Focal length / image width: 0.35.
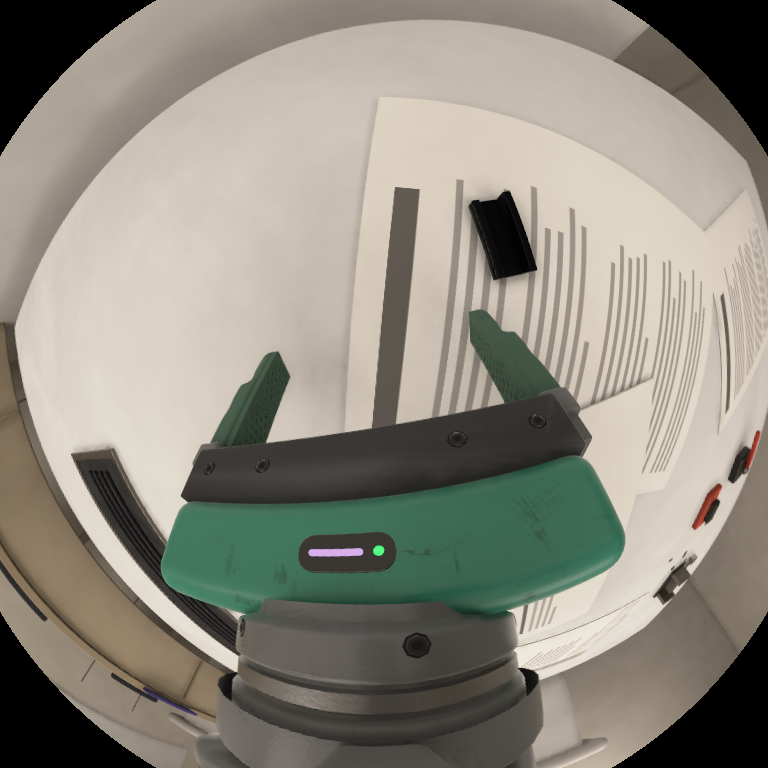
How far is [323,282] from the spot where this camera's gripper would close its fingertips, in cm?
6.3

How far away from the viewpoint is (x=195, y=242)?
0.544ft

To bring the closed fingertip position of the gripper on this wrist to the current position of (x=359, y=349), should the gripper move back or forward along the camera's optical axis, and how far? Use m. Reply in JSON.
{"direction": "forward", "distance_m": 0.030}

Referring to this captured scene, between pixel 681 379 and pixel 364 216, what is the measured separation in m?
0.36

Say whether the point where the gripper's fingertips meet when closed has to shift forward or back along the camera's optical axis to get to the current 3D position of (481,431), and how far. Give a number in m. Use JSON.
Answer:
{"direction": "back", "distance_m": 0.091}

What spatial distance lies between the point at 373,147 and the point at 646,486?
1.471 feet

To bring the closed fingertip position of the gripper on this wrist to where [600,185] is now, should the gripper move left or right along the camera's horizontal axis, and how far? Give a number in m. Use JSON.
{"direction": "right", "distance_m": 0.190}

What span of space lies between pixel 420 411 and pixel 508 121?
24.9cm

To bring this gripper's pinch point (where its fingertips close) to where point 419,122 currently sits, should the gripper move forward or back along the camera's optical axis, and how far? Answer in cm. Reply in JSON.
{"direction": "back", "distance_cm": 1.9}

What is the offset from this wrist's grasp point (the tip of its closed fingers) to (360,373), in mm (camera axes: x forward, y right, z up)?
(34, -10, -15)

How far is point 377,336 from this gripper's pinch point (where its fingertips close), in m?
0.03

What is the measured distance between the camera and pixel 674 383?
167mm

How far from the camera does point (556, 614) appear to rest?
275mm

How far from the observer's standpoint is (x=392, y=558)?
0.131ft

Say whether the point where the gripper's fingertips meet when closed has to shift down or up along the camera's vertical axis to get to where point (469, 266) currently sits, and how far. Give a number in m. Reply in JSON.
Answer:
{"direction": "up", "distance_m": 0.056}

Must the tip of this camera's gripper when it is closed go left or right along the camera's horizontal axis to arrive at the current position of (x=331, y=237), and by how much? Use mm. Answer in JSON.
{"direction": "left", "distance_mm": 30}

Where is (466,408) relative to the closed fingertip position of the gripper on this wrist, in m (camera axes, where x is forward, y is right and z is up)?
(0.037, 0.066, -0.040)

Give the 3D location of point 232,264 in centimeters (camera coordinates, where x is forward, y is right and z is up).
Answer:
(17.1, -11.7, 9.2)

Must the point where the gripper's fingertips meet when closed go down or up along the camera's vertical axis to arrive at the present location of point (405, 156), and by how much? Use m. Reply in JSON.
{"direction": "up", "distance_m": 0.138}

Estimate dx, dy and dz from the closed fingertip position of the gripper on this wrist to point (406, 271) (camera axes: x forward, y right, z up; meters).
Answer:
(0.015, 0.021, 0.051)
